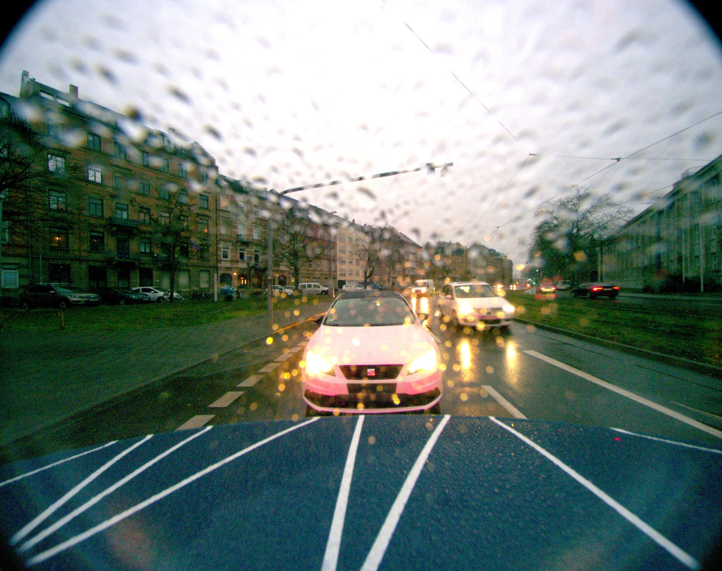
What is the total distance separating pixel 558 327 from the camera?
27.5ft

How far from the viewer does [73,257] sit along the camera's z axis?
24.8m

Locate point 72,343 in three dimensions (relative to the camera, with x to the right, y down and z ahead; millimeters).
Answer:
(-8130, 1548, 7120)

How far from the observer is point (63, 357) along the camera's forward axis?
590 cm

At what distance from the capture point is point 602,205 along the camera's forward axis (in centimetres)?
3765

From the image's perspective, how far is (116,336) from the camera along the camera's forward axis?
8086 mm

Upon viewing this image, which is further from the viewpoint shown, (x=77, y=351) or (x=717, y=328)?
(x=717, y=328)

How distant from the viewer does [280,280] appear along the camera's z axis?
45302 mm

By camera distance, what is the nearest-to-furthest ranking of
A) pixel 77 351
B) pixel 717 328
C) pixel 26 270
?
1. pixel 77 351
2. pixel 717 328
3. pixel 26 270

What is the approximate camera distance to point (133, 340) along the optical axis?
7599 millimetres

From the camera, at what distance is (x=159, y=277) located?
30628 mm

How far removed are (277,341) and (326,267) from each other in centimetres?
4823

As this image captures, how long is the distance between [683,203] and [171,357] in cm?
5126

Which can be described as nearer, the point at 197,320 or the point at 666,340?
the point at 666,340

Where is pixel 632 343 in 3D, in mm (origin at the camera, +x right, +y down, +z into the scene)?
(6385, 1297, 6004)

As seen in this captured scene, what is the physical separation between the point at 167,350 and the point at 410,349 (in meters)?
6.79

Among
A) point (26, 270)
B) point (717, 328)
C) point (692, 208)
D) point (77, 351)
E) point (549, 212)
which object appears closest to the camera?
point (77, 351)

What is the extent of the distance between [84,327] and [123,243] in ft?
93.2

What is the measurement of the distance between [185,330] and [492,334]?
35.4ft

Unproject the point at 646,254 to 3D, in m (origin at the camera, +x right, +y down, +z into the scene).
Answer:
(46.51, -5.53, 41.48)

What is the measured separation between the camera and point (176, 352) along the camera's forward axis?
651 centimetres

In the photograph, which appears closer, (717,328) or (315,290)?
(717,328)

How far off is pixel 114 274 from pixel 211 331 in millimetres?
28272
